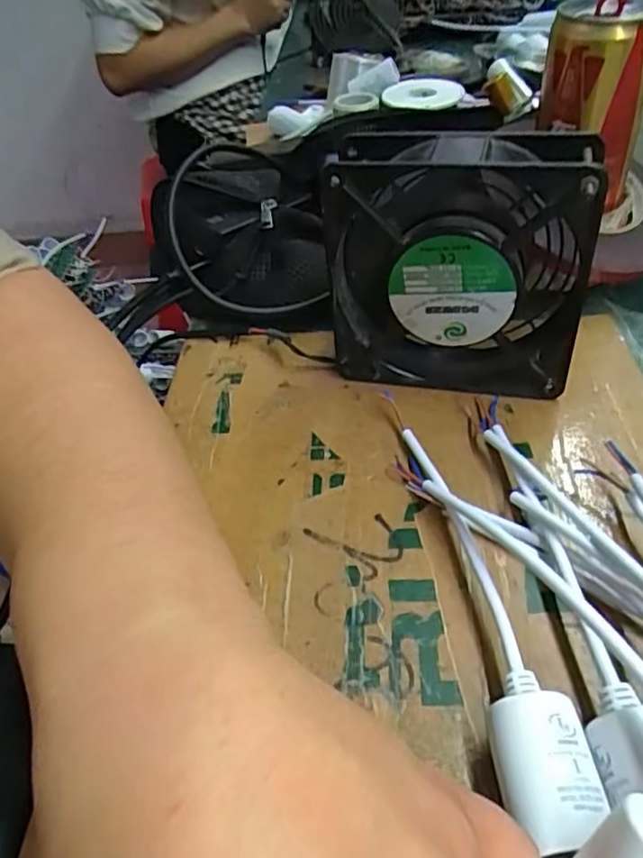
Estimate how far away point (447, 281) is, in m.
0.292
